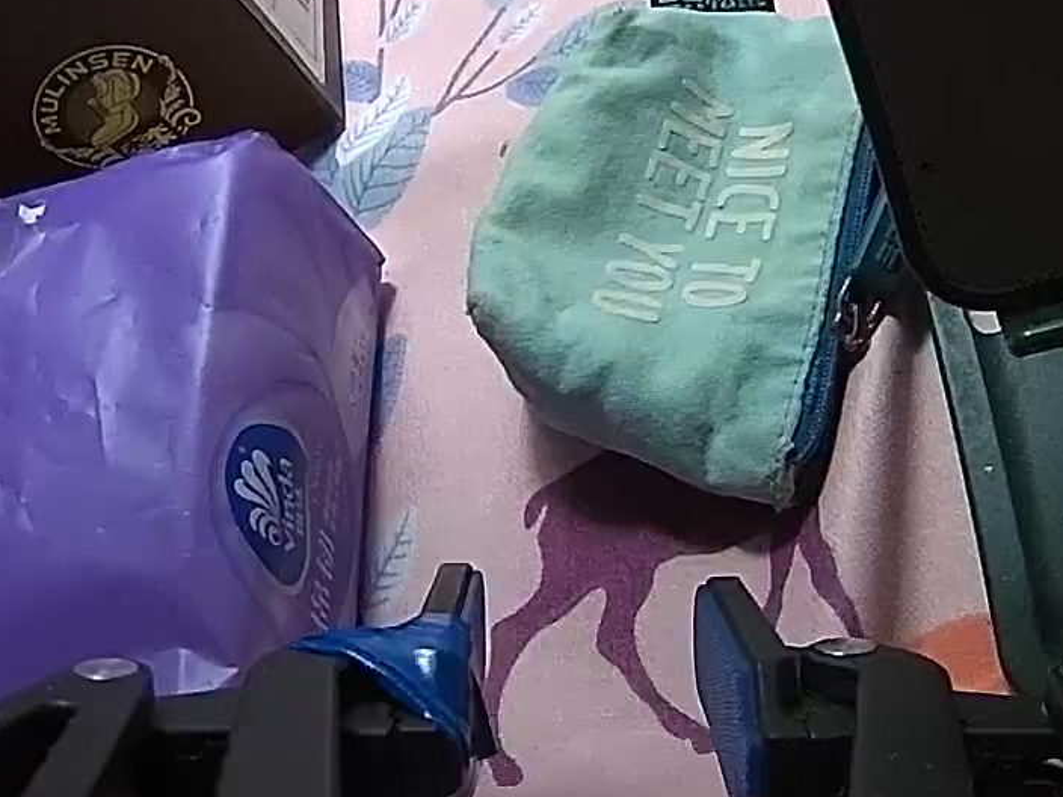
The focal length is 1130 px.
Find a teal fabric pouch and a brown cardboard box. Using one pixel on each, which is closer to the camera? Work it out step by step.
Teal fabric pouch: at (689, 260), depth ≈ 21.6 cm
Brown cardboard box: at (85, 21), depth ≈ 24.2 cm
Depths: 21.6 < 24.2
Closer to the camera: teal fabric pouch
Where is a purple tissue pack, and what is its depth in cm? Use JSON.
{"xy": [135, 471], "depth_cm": 17.8}
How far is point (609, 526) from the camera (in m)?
0.211
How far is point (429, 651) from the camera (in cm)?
10.5
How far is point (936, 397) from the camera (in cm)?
19.8
